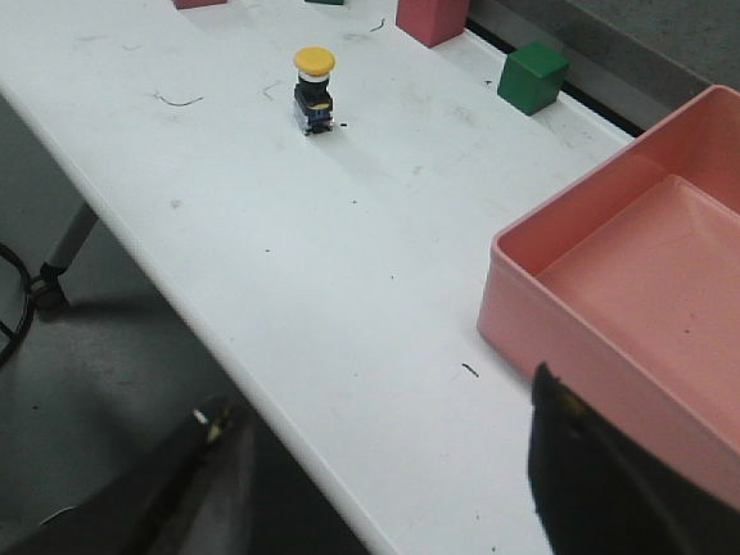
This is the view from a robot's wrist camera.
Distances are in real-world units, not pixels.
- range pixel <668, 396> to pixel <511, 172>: 0.306 metres
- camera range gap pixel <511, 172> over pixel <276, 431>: 0.170 metres
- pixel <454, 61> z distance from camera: 0.723 metres
